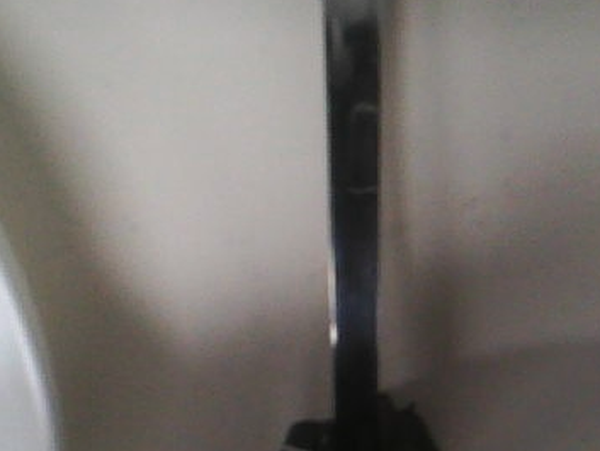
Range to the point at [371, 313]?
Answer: 11.9 cm
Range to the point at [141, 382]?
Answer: 12.6 cm
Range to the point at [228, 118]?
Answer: 11.9 cm
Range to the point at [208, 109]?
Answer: 11.9 cm
